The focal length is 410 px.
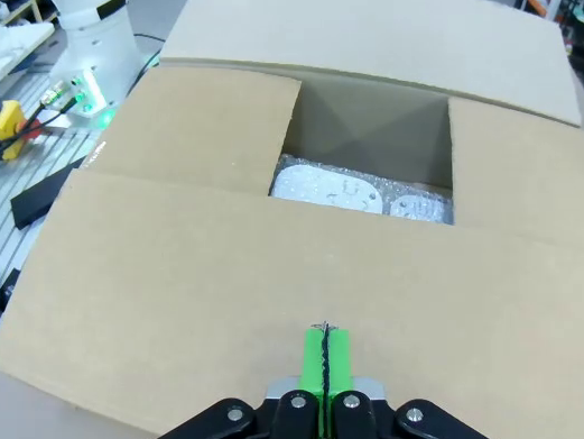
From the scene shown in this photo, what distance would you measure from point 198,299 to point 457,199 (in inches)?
5.63

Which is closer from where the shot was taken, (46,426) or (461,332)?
(461,332)

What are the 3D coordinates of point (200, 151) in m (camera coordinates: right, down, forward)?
(-0.056, -0.042, 0.243)

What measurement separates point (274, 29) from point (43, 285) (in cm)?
24.2

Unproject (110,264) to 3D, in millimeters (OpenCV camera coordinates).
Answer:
(-86, 20, 178)

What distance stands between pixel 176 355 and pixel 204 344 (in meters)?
0.013

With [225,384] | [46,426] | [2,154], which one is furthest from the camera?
[2,154]

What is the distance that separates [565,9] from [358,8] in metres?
2.708

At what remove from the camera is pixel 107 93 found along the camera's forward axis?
617 mm

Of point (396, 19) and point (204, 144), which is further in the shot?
point (396, 19)

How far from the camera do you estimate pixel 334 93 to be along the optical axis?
11.32 inches

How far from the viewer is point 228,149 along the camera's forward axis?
9.57 inches

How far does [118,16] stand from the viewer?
54.8 cm

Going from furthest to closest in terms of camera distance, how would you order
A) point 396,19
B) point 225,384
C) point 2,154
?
point 2,154, point 396,19, point 225,384

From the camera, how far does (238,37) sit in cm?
29.4

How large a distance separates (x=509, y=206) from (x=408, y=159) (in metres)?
0.121

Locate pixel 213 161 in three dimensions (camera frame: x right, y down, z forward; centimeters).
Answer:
(-4.7, -3.5, 23.9)

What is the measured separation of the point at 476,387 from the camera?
14.3 cm

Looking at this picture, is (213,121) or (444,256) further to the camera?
(213,121)

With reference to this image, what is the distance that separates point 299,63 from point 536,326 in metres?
0.229

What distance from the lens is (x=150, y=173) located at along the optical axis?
0.234 meters

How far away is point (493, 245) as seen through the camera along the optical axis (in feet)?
0.593

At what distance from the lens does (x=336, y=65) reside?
27.8cm
